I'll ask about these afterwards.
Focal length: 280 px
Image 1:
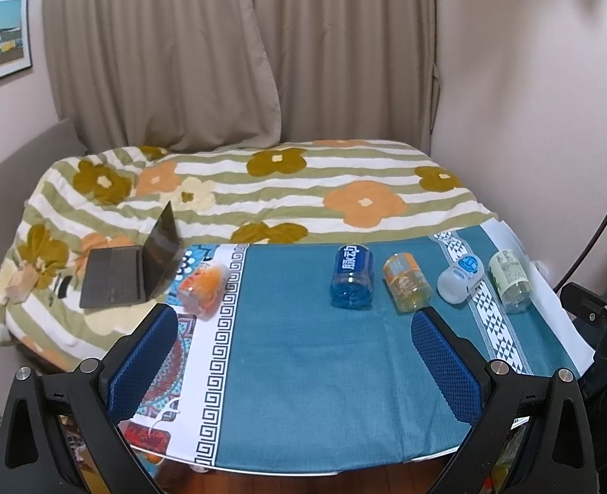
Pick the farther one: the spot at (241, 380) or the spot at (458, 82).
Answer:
The spot at (458, 82).
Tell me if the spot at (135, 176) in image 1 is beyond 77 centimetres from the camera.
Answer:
Yes.
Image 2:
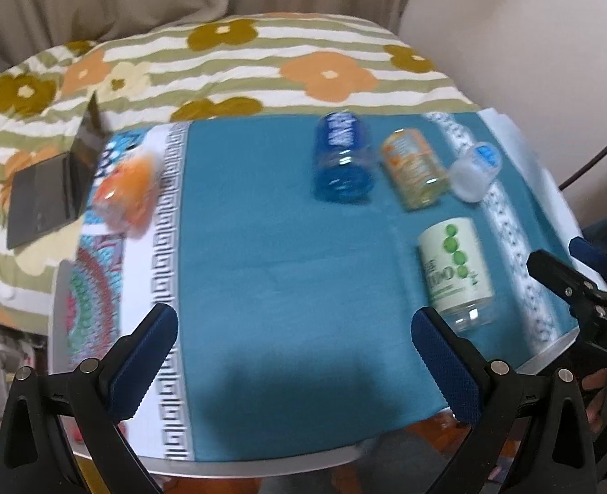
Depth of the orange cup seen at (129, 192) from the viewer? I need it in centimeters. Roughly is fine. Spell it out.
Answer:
Twenty-three centimetres.
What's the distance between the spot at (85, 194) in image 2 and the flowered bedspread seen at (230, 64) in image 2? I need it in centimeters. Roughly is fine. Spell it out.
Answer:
Fifty-five centimetres.
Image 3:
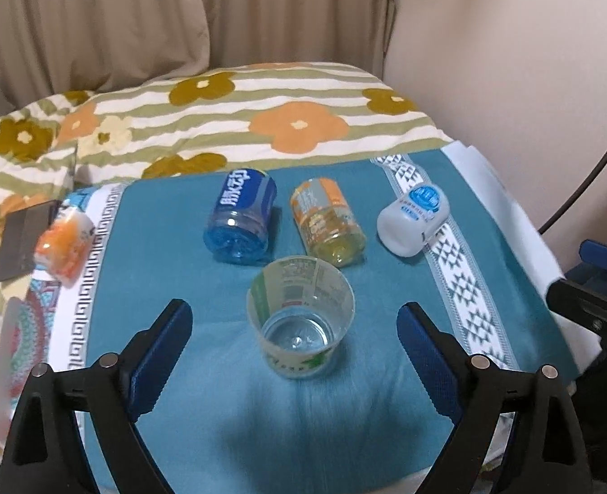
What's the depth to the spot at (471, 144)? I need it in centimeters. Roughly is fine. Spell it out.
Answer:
Eighty-two centimetres.
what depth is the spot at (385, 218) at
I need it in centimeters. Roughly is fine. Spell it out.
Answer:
Twenty-eight centimetres.
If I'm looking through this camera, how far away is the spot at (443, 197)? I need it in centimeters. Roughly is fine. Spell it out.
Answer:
Twenty-eight centimetres.
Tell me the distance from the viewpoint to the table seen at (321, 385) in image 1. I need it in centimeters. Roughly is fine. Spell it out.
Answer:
Thirty-three centimetres.
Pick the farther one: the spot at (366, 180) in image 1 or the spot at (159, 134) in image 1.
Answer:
The spot at (159, 134) in image 1.
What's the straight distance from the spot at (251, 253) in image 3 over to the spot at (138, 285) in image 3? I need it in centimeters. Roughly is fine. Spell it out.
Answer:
Thirteen centimetres.
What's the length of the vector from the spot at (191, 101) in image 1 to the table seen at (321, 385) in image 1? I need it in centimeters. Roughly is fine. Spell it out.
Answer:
One hundred forty-one centimetres.
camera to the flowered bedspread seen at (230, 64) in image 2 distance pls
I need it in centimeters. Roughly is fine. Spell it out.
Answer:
Sixty-eight centimetres.
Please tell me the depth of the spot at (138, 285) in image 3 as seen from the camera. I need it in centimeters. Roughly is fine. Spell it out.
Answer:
Twenty-six centimetres.
